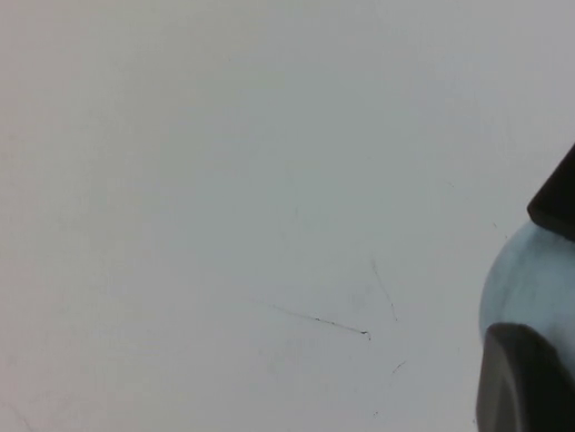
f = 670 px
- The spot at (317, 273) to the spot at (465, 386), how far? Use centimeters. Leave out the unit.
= 18.7
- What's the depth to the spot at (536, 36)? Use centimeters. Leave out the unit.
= 62.0
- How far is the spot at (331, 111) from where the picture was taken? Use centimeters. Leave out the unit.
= 54.8
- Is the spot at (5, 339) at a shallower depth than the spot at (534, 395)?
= Nope
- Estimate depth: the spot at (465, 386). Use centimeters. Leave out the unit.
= 62.1
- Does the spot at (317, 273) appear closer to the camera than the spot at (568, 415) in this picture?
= Nope
